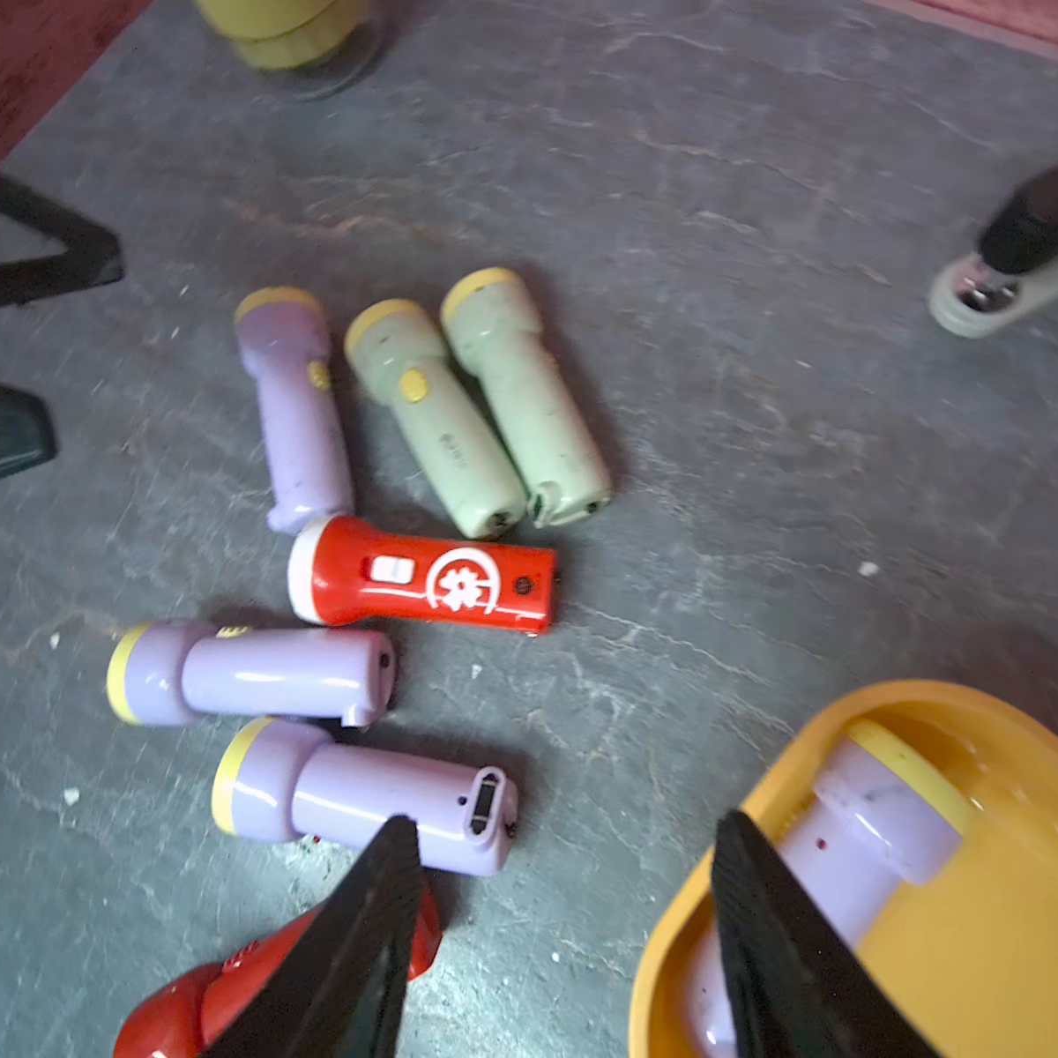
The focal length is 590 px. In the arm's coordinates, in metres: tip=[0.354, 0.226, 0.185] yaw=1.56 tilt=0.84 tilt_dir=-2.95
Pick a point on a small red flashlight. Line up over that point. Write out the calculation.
Small red flashlight: pixel (359, 570)
Where the gripper would land: (644, 794)
Error right in the image: about -0.118 m
Error up in the image: about 0.084 m
Image right, in the arm's axes = (cos(yaw), sin(yaw)) = (cos(1.56), sin(1.56)) = (0.011, 1.000)
Image up, in the arm's axes = (-sin(yaw), cos(yaw)) = (-1.000, 0.011)
Move = error right * image right + error up * image up = -0.118 * (0.011, 1.000) + 0.084 * (-1.000, 0.011) = (-0.085, -0.117) m
Goal = tip + move = (0.354, 0.226) + (-0.085, -0.117) = (0.269, 0.109) m
Distance to move = sqrt((-0.085)^2 + (-0.117)^2) = 0.145 m
Lined up before moving (within 0.02 m)? 0.145 >= 0.02, so no
